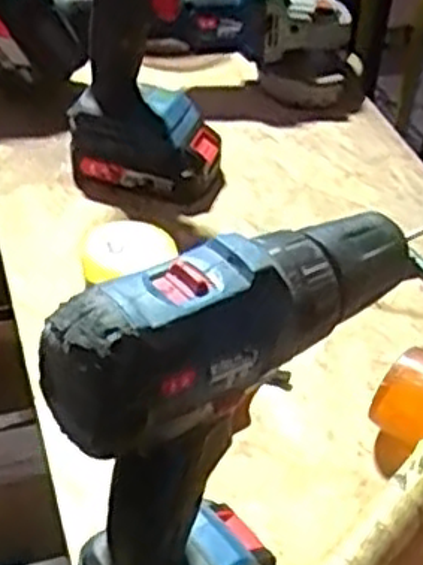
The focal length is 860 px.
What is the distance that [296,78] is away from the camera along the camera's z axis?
85.1 centimetres

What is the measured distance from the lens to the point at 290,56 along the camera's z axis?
0.841 m

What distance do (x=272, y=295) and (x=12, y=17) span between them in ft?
1.846

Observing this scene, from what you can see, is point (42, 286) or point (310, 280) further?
point (42, 286)

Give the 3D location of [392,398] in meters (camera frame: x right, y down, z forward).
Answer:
(0.106, 0.068, 0.494)

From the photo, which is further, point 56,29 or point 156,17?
point 56,29

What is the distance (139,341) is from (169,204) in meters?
0.451

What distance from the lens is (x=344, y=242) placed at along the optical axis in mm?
338

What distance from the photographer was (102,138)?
0.716m

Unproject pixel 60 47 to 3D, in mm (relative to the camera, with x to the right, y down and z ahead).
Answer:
(-133, -204, 804)

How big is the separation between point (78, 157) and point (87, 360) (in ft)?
1.636

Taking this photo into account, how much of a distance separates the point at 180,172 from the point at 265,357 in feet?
1.396

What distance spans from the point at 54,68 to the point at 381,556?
0.551 m

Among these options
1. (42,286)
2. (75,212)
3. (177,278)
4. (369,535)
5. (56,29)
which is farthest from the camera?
(56,29)

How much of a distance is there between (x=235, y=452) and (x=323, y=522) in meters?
0.072

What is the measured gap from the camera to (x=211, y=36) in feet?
2.719

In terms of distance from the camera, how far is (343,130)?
82.8cm

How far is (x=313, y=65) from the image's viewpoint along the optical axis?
2.821 ft

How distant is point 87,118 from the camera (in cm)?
70.8

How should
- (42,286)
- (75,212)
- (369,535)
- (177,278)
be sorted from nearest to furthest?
1. (177,278)
2. (369,535)
3. (42,286)
4. (75,212)

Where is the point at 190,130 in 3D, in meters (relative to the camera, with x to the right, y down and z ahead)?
(-0.016, -0.120, 0.721)

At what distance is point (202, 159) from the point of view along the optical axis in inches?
27.99

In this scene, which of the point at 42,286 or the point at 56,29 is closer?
the point at 42,286
